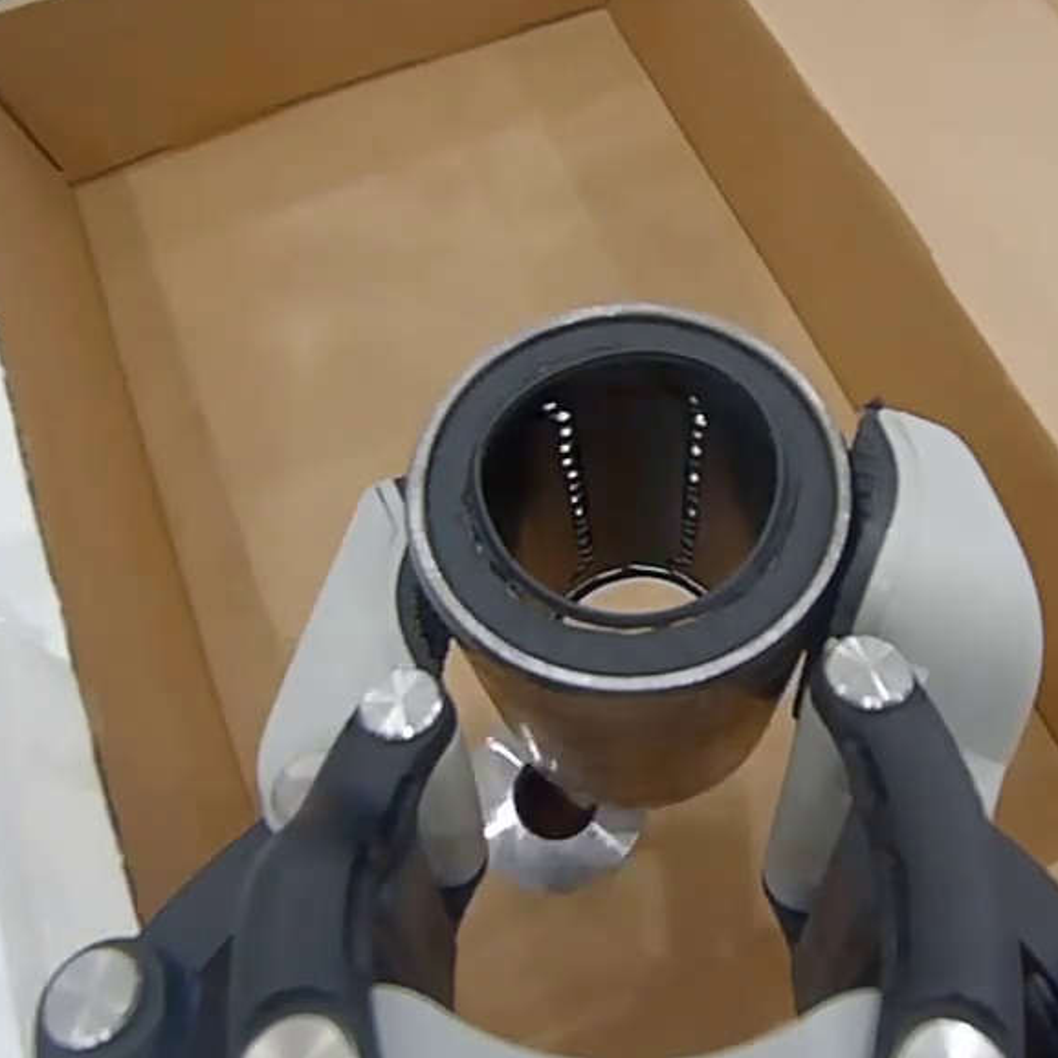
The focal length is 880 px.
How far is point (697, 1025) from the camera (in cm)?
17.7
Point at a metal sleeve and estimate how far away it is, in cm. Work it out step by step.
Position in the image: (618, 703)
Edges: (468, 657), (830, 423)
Size in the image = sqrt((830 - 468)^2 + (657 - 423)^2) = 431 px
Actual size: about 5.2 cm
Distance = focal length * actual size / size in the image = 880 * 5.2 / 431 = 10.6 cm
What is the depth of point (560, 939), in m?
0.213
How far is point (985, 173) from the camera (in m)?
0.242
